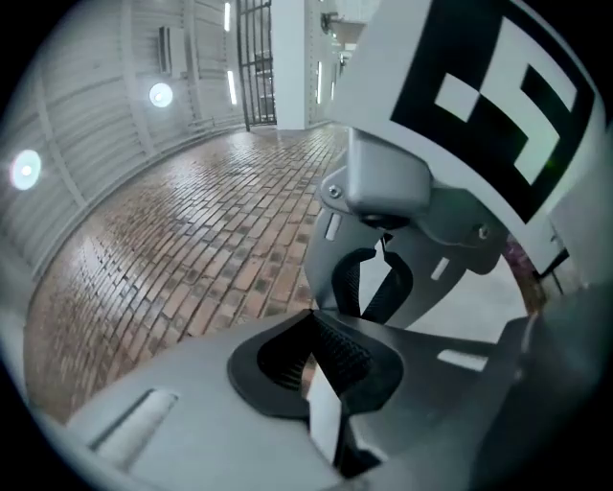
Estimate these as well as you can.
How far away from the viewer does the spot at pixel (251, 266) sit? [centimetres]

Roughly 41.8 centimetres.

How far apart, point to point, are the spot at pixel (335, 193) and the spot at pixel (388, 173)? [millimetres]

About 34 millimetres, straight-line.

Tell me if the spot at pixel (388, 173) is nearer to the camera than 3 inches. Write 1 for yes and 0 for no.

1

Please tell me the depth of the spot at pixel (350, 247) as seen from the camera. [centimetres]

It's about 9.5 centimetres away.

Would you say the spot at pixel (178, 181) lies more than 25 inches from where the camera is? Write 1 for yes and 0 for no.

1

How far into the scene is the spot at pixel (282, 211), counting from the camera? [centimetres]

It's about 59.9 centimetres away.

